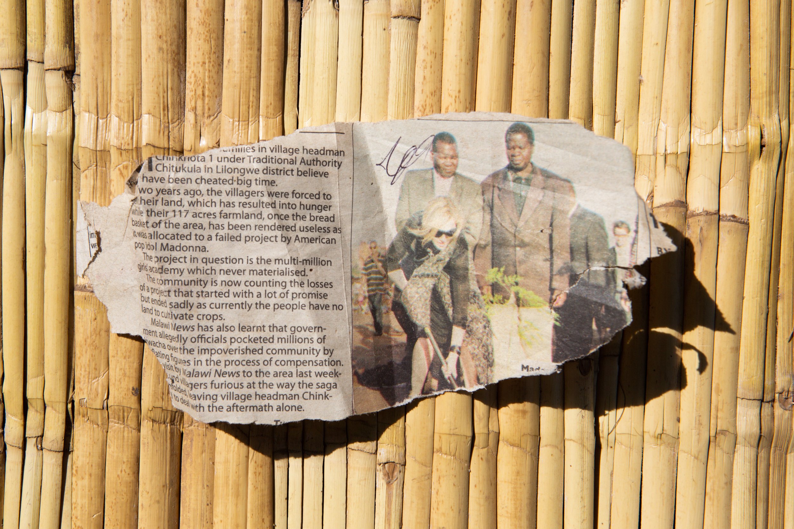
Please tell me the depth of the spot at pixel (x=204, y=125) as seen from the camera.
Close to 20.2 centimeters.
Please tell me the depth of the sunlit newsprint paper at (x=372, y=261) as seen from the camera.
Close to 19.6 centimeters.
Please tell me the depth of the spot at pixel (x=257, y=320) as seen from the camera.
Close to 19.3 centimeters.
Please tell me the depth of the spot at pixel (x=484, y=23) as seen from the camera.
Close to 20.0 centimeters.
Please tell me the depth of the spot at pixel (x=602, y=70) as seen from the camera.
Close to 20.2 centimeters.
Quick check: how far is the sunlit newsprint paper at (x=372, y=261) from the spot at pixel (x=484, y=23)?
It's about 8.3 centimeters.
